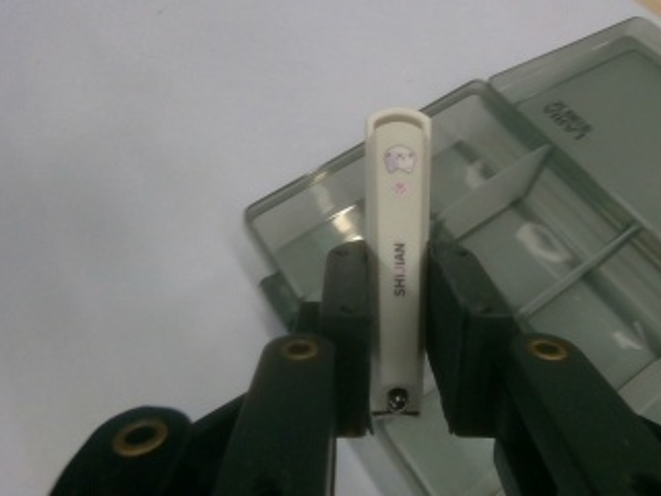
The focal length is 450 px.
What's farther from the viewpoint: the spot at pixel (655, 77) or the spot at pixel (438, 329)? Use a full sentence. Of the spot at pixel (655, 77) and the spot at pixel (438, 329), the more remote from the camera is the spot at pixel (655, 77).
How far is the spot at pixel (118, 230) from where the picture was taken, in metres? Use a full sentence. Measured from the camera, the spot at pixel (118, 230) is 0.237 meters away.
distance the nail clipper seen at (397, 257) and the spot at pixel (513, 424)
Give it in metres. Use a full sentence. Going straight from the nail clipper seen at (397, 257) to the spot at pixel (513, 424) covers 0.035 meters.
